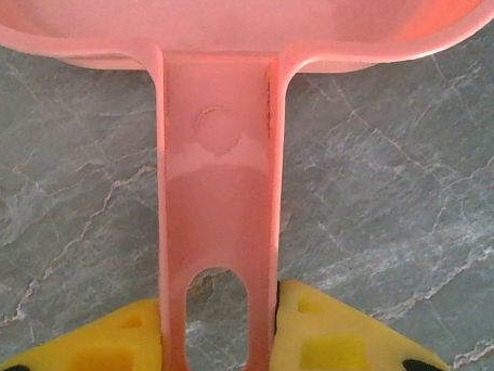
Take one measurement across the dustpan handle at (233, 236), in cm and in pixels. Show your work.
Actual size: about 2.3 cm
Endpoints: (160, 236), (277, 236)
Size in pixels = 277 - 160 = 117 px
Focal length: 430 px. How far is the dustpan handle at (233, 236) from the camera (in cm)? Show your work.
Distance = focal length * actual size / size in pixels = 430 * 2.3 / 117 = 8.5 cm
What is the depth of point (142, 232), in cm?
12.5
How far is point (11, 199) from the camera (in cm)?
12.5
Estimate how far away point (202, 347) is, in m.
0.127
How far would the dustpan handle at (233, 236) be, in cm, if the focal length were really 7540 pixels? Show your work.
Distance = focal length * actual size / size in pixels = 7540 * 2.3 / 117 = 148.2 cm
